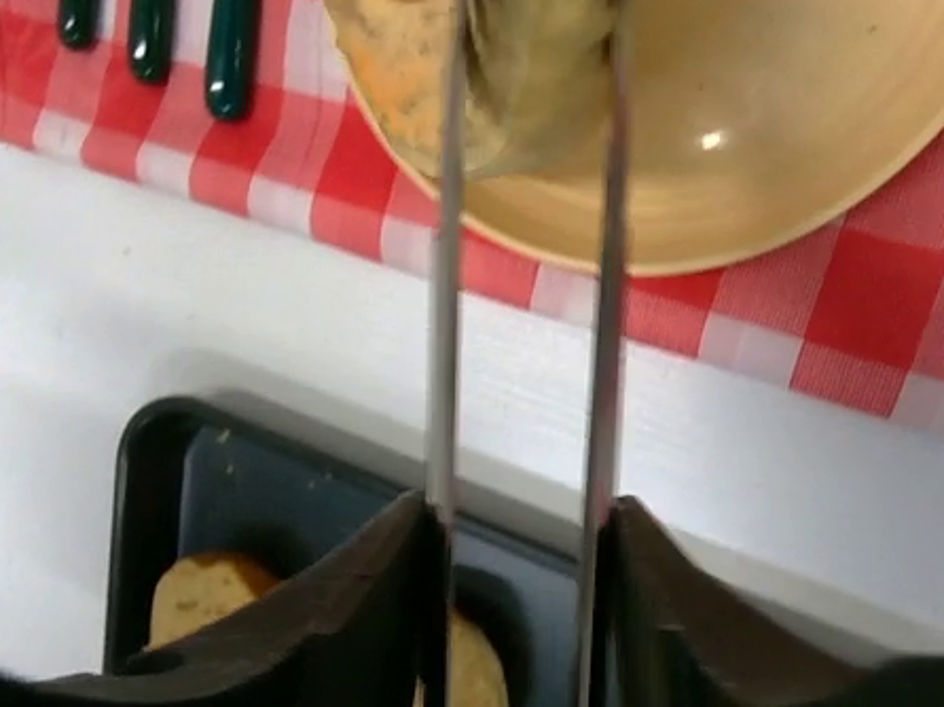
Estimate the distance between the fingertips and the bread roll at column 479, row 699.
Answer:
16.7 centimeters
